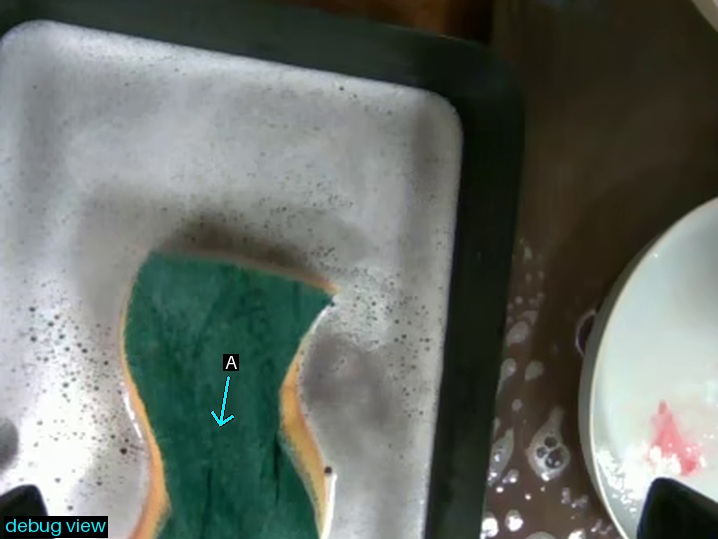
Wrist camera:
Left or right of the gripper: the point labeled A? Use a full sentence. In the photo, the point labeled A is found to the left of the gripper.
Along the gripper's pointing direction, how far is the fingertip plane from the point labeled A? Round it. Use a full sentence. The fingertips would draw even with the point labeled A after a forward move of 4 in.
